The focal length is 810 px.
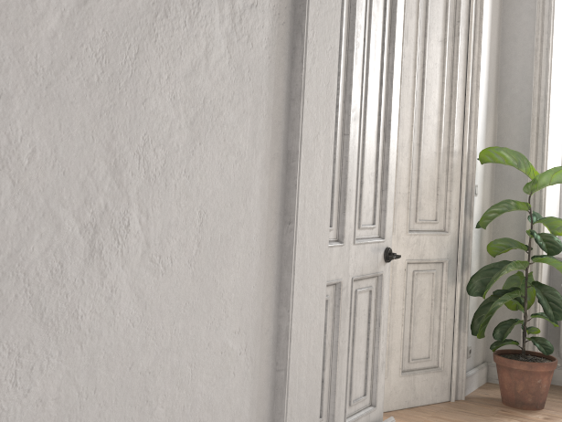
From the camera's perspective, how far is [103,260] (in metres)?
2.33

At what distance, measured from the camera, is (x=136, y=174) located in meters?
2.42

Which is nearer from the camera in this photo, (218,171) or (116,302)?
(116,302)

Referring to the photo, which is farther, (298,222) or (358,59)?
(358,59)

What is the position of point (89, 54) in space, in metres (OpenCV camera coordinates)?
(-0.53, -0.43, 2.21)

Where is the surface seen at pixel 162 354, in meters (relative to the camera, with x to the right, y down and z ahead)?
(-0.38, 0.46, 2.60)

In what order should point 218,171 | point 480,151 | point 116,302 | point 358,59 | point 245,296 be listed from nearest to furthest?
1. point 116,302
2. point 218,171
3. point 245,296
4. point 358,59
5. point 480,151

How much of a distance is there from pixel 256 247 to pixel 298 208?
321 millimetres

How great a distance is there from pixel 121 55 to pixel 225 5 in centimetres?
58

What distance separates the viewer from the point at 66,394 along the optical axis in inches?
88.1

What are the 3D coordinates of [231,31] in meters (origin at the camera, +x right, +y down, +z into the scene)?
(-0.17, -0.63, 2.81)

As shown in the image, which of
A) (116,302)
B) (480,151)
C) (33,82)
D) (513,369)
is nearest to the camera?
(33,82)

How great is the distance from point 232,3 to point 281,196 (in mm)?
796

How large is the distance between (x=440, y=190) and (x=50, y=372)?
339 cm

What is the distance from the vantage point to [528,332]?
17.8 feet

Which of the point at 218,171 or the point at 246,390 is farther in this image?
the point at 246,390

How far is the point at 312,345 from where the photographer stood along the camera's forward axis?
3500mm

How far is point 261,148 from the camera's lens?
3037mm

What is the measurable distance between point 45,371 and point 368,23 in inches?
95.5

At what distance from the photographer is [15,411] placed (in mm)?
2082

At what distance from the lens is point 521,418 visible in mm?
4936

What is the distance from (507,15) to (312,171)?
3026mm

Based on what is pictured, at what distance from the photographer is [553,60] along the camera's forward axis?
5.61m
